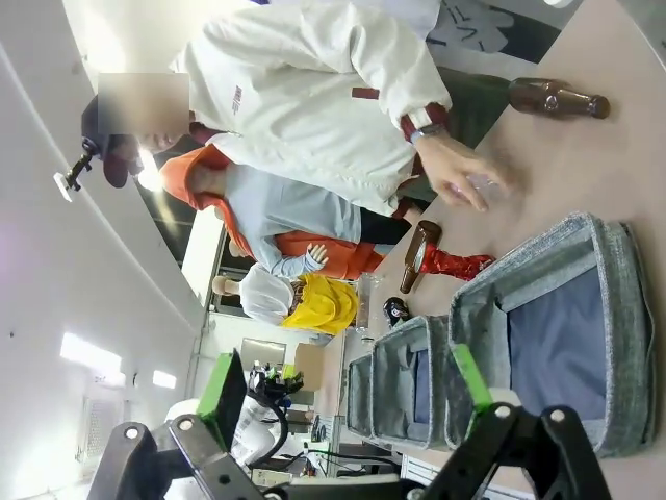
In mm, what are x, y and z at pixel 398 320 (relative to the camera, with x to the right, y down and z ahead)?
(160, 155, 916)

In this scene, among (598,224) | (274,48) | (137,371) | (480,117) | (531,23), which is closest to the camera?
(598,224)

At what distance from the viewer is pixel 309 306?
2.600 m

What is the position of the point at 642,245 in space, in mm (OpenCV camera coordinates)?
(301, -12, 278)

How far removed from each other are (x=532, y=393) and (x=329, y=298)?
220.6 cm

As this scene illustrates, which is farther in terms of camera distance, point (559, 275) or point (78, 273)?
point (78, 273)

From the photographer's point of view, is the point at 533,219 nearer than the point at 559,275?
No

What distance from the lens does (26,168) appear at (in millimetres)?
1542

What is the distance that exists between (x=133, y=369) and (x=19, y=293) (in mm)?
1809

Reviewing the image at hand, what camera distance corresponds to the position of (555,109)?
1.271 ft

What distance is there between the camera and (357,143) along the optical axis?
0.760m

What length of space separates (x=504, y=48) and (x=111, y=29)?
316.7 centimetres

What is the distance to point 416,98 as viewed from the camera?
52.5cm

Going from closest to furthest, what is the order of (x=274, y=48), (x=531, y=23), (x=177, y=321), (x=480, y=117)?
(x=274, y=48), (x=480, y=117), (x=531, y=23), (x=177, y=321)

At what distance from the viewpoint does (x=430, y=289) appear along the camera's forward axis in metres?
0.836

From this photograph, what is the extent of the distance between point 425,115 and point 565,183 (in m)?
0.227

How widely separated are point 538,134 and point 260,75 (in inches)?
19.77

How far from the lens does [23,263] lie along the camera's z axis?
5.246 feet

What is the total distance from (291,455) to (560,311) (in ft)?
7.912

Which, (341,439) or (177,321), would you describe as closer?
(341,439)

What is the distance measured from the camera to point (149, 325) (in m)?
3.558

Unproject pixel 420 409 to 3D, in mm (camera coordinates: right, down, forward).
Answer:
(183, 318, 730)

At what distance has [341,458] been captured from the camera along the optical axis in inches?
86.78
